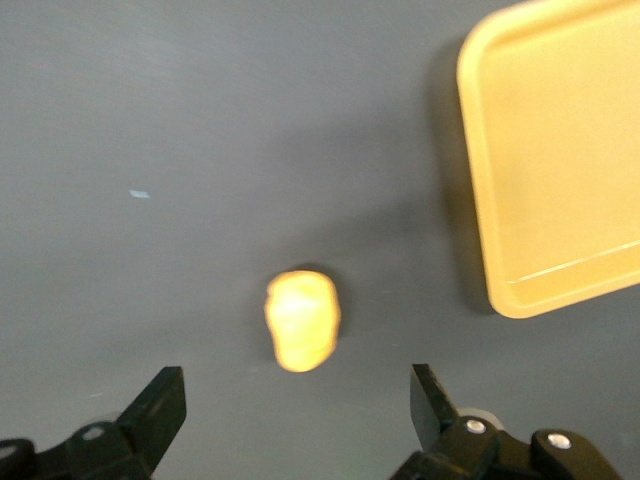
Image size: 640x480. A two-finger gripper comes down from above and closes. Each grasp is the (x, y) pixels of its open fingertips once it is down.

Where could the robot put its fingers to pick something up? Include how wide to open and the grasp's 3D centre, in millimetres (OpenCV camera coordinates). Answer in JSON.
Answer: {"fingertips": [[260, 320], [345, 306]], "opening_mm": 78, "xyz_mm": [-18, 63, 353]}

